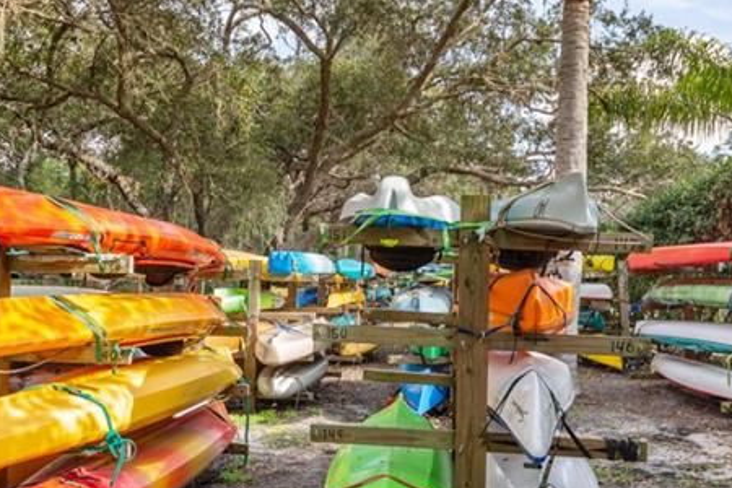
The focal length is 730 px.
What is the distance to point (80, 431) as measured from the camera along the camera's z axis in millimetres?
3747

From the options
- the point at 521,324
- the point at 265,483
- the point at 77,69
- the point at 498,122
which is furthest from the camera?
the point at 498,122

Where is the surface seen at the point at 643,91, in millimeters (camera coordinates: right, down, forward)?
(4215, -2324, 11746)

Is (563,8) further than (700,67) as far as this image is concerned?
No

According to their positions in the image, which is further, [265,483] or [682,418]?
[682,418]

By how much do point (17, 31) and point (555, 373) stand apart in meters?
8.17

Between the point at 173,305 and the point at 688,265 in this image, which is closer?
the point at 173,305

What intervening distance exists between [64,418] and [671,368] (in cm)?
712

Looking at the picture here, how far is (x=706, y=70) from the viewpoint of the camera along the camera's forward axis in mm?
11220

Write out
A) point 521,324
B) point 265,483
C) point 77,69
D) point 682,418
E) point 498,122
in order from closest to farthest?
point 521,324 → point 265,483 → point 682,418 → point 77,69 → point 498,122

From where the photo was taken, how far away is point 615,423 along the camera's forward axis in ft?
24.5

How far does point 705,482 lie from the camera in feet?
18.1

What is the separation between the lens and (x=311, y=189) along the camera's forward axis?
13283 mm

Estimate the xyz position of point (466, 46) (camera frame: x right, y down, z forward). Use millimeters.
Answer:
(1721, -3506, 13326)

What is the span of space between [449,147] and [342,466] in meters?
11.9

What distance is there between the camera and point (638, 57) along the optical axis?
12.1 m

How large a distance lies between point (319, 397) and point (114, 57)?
5895mm

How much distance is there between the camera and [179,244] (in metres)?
5.60

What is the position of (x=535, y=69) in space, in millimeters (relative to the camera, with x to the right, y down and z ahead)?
(2971, -3103, 13449)

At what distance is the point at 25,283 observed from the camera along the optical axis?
619 cm

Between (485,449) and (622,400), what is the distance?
570 cm

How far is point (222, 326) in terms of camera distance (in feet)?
20.0

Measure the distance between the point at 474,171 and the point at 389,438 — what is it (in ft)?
38.1
